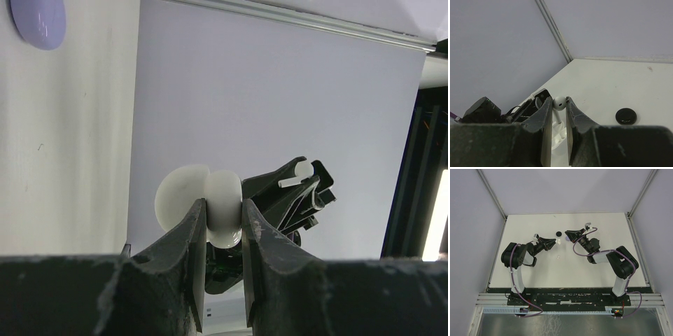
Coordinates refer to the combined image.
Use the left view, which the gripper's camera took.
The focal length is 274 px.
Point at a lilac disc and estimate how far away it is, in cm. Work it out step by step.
Pixel: (38, 21)
Endpoints: (15, 25), (66, 25)
Size in pixels = 66 - 15 = 51 px
True size ≈ 3.6 cm
Depth = focal length × true size / size in pixels = 274 × 3.6 / 51 = 19.3 cm
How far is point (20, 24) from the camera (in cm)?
17.6
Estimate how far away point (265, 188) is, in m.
0.26
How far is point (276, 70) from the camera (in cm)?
82.6
